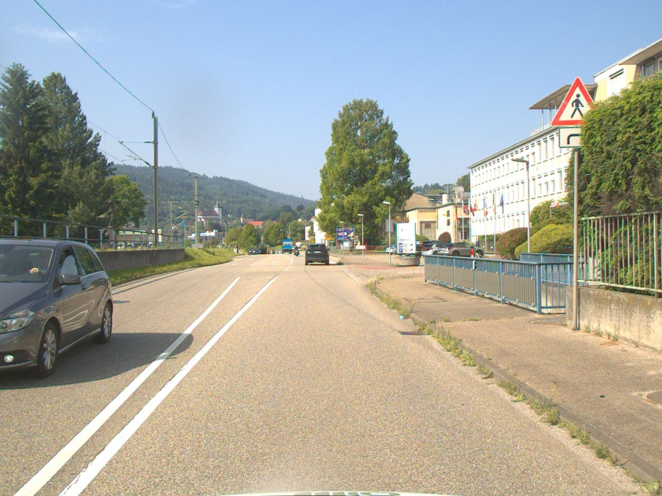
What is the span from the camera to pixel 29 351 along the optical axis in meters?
7.80

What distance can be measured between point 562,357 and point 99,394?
574 cm

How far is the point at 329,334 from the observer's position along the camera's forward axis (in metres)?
12.1

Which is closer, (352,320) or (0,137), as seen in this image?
(352,320)

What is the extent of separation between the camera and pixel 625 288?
974 centimetres

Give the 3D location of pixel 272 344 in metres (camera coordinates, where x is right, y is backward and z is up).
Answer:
(-0.96, -10.75, -1.48)

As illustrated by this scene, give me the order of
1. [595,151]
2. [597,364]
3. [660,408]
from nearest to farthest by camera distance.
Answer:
[660,408]
[597,364]
[595,151]

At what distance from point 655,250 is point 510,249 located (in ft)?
74.3

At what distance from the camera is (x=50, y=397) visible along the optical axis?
6798mm

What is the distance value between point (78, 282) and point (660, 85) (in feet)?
25.4

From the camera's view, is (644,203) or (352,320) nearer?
(644,203)

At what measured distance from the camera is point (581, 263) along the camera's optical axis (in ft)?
44.2

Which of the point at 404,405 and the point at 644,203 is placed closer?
the point at 404,405

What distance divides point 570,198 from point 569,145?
1014 millimetres

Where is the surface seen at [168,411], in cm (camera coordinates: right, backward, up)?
(-157, -642, -151)

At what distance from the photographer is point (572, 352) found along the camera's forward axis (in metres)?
9.12

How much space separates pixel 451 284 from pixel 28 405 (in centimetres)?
1590

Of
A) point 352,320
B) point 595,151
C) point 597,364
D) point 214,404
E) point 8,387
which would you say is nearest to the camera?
point 214,404

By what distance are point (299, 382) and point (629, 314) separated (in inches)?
190

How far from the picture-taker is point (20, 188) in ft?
205

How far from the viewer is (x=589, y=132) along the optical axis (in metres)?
10.3

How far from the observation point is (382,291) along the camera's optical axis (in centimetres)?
2218

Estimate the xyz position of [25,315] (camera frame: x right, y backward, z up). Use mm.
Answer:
(-3575, -7715, -755)
